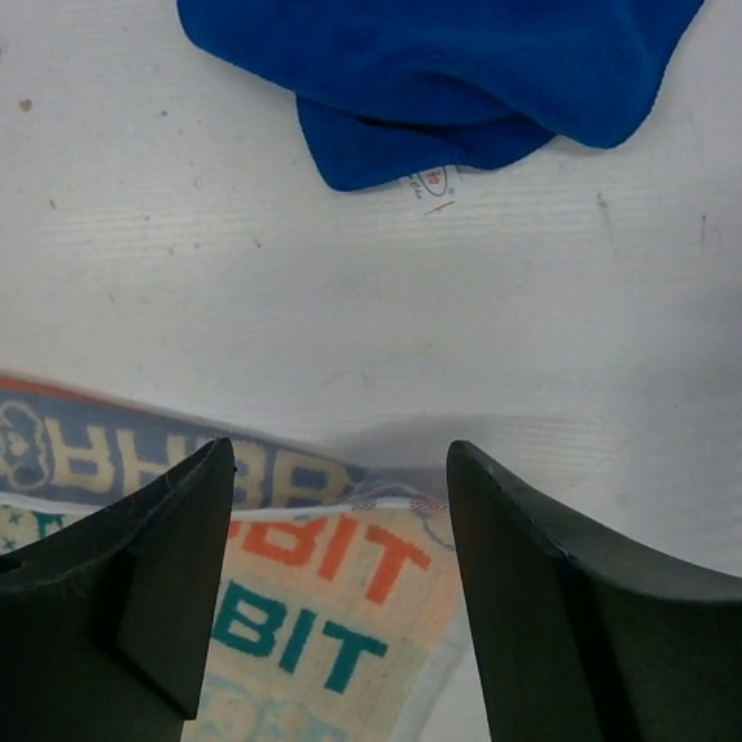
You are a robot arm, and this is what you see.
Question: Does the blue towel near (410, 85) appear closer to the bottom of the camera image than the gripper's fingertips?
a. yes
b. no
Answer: b

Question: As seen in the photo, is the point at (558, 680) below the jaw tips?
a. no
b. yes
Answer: b

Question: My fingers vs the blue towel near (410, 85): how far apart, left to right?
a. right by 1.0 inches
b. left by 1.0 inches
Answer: a

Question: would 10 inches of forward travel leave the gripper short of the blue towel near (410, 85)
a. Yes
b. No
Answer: b

